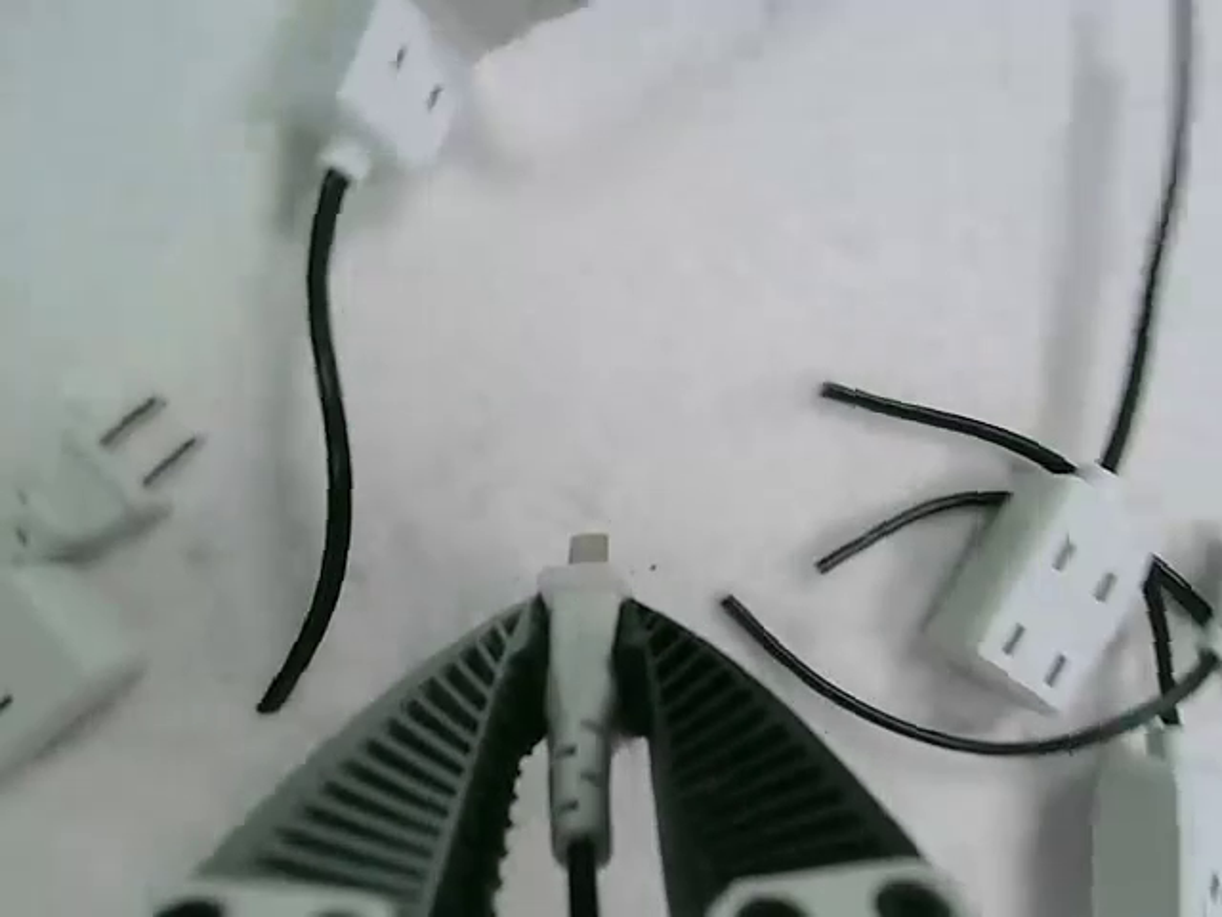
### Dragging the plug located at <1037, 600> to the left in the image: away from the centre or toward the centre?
toward the centre

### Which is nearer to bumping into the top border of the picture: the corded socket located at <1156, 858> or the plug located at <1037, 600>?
the plug

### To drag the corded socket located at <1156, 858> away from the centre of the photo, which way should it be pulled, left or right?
right

